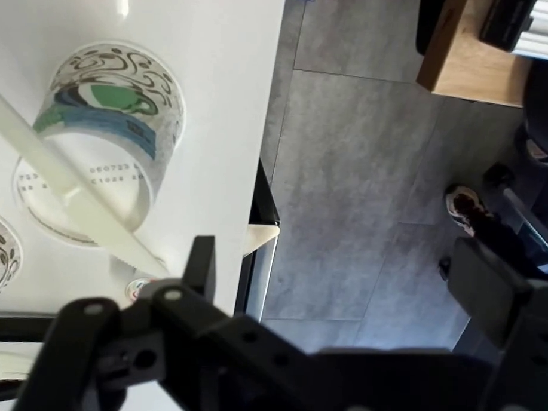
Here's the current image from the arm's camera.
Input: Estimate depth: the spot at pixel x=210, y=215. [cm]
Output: Roughly 34.8 centimeters.
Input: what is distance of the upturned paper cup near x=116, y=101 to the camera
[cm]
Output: Roughly 21.2 centimeters.
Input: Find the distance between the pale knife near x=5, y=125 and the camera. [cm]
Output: Roughly 16.7 centimeters.
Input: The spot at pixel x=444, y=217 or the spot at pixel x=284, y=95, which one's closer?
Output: The spot at pixel x=284, y=95.
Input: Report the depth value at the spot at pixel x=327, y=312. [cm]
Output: Roughly 177.5 centimeters.
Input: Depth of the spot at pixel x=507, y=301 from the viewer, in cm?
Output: Roughly 13.0 centimeters.
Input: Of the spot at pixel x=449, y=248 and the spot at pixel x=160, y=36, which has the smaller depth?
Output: The spot at pixel x=160, y=36.
